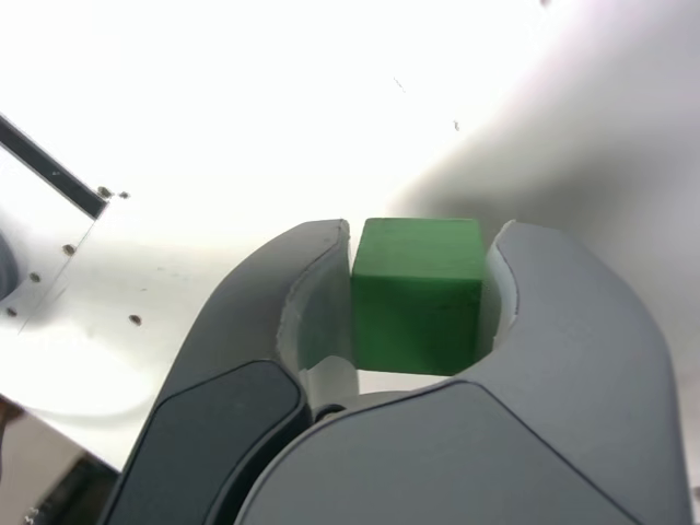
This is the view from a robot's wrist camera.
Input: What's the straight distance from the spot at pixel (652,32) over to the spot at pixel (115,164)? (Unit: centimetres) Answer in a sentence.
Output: Measured in 3D, the distance from the spot at pixel (652,32) to the spot at pixel (115,164) is 27.5 centimetres.
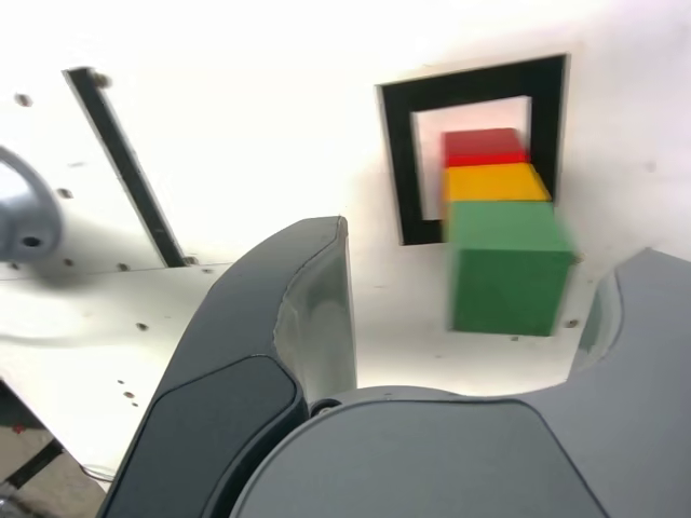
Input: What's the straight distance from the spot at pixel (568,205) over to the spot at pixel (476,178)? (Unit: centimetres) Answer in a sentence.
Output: Measured in 3D, the distance from the spot at pixel (568,205) to the spot at pixel (476,178) is 9.8 centimetres.
